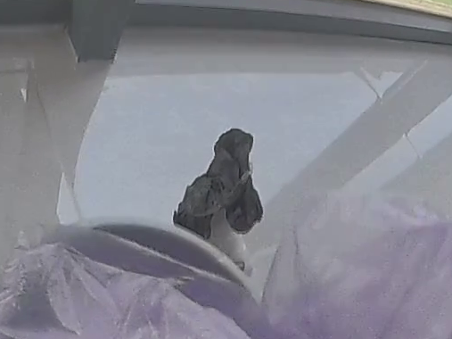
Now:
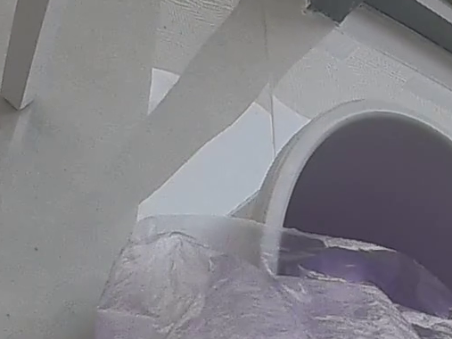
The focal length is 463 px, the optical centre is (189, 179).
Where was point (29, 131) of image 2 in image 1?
out of view
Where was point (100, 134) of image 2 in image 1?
out of view
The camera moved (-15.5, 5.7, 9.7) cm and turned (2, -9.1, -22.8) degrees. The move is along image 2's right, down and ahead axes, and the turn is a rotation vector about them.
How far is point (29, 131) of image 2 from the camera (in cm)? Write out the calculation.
Same point in image 1: out of view, so can't triangulate
Depth by eye ≈ 38.7 cm
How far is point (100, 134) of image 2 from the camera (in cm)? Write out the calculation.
Same point in image 1: out of view, so can't triangulate
Depth by eye ≈ 41.8 cm
